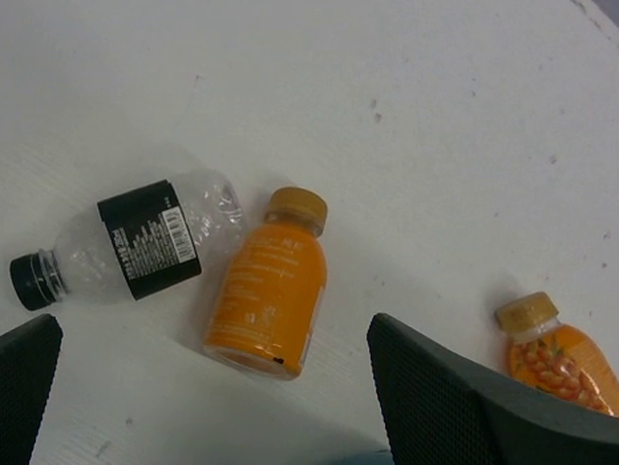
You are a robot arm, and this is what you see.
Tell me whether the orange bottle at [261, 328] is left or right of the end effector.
Right

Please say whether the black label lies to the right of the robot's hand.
No

